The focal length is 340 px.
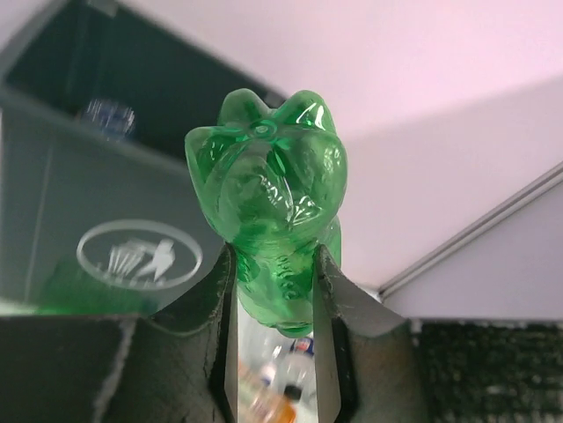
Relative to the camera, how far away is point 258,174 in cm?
11.0

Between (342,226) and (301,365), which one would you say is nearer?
(301,365)

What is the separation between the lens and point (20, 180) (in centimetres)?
28.0

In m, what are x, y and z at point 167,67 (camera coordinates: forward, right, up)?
(0.469, -0.161, 0.201)

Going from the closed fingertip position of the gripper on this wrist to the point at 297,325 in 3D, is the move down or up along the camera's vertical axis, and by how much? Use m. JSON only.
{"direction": "down", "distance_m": 0.029}

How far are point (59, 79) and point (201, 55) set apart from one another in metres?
0.175

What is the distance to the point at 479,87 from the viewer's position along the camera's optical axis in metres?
0.585

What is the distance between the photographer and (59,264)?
37.1 cm

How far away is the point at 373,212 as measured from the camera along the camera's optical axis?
782 millimetres

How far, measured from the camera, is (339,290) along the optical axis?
3.74 inches

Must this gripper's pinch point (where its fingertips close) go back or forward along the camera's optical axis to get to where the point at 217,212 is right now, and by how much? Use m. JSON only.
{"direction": "back", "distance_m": 0.032}

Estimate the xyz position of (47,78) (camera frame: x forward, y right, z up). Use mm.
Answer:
(348, -243, 138)

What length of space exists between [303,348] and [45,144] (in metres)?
0.519

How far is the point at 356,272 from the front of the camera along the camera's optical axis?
95.6 cm

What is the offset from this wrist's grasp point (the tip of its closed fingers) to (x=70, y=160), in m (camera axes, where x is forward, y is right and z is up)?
(0.119, -0.167, 0.060)

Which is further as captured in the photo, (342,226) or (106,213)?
(342,226)

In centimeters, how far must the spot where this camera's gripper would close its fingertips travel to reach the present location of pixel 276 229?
3.6

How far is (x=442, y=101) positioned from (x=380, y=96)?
119 mm

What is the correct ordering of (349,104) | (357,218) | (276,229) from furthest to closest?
(357,218)
(349,104)
(276,229)

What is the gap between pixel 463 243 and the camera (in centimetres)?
87.8

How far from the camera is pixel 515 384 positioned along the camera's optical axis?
30 millimetres

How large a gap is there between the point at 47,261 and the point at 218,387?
1.232 ft

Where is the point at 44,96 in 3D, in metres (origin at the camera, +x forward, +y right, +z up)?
(0.357, -0.252, 0.123)

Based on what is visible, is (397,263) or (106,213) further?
(397,263)

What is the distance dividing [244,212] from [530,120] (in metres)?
0.749

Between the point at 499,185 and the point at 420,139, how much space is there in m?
0.279

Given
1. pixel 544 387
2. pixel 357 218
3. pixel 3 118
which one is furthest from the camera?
pixel 357 218
